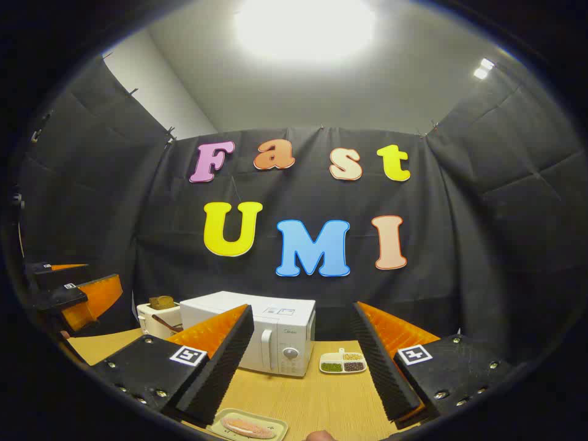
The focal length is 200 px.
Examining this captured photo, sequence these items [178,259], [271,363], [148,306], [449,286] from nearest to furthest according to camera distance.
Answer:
[271,363], [148,306], [449,286], [178,259]

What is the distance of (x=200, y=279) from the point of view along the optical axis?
2.946ft

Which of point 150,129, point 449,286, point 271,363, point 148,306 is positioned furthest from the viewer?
point 150,129

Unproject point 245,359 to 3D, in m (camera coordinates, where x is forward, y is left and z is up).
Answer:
(0.399, 0.139, -0.432)

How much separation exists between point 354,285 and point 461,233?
1.997 feet

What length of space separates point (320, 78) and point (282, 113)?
0.807 meters

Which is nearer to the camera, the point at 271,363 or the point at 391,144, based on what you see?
the point at 271,363

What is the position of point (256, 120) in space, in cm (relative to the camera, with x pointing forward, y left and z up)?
(252.1, 56.1, 166.3)

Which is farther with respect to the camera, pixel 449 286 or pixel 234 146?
pixel 234 146

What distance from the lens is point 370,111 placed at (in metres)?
2.061

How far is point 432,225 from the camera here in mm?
813

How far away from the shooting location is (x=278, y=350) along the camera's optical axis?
396mm

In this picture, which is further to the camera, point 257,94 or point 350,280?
point 257,94

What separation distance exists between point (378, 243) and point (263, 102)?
2.471 meters

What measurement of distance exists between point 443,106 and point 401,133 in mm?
1597

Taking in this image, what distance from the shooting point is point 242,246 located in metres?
0.937

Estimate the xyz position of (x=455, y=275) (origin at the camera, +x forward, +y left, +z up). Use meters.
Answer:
(0.684, -0.786, -0.302)

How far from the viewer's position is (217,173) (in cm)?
110.5

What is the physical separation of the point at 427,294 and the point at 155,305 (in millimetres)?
1178

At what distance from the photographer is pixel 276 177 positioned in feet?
3.439

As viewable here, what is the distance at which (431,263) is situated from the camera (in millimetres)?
759

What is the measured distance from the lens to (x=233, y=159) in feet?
3.722

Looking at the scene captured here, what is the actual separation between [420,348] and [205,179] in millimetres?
1249
